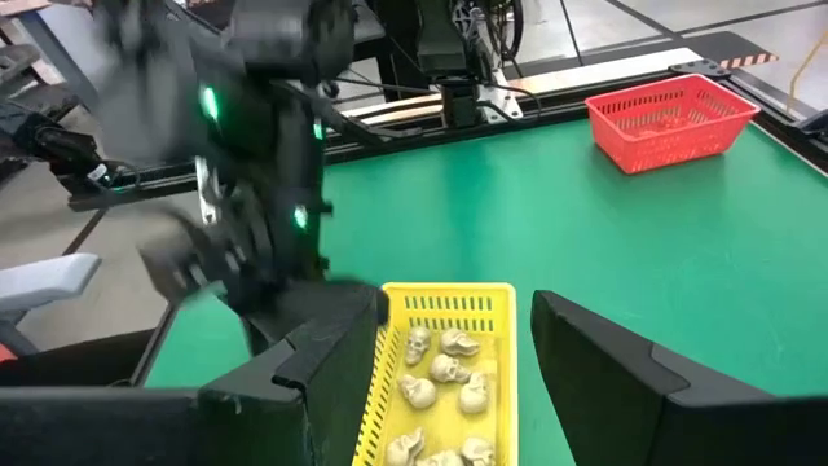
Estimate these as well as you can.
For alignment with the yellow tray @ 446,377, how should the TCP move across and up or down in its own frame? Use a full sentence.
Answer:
The alignment correction needed for the yellow tray @ 446,377 in the gripper's own frame is 12 millimetres to the right and 172 millimetres down.
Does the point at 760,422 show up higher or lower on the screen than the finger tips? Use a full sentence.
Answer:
The point at 760,422 is lower in the picture.
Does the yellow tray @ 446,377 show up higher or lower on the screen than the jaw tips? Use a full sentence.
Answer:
The yellow tray @ 446,377 is lower in the picture.
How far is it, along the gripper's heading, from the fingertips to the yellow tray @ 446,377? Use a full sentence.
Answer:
Depth-wise, along the approach, the yellow tray @ 446,377 lies in front of the fingers by 185 millimetres.
